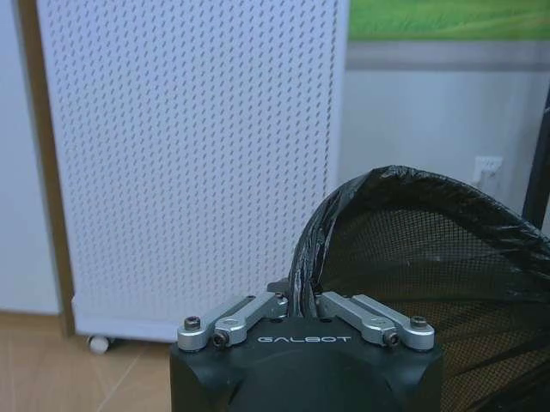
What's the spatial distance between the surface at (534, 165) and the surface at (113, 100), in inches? 41.9 in
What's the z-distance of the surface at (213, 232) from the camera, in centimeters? 67.1 cm
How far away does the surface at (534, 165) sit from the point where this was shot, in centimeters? 92.6 cm
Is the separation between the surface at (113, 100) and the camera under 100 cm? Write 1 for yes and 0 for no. 1
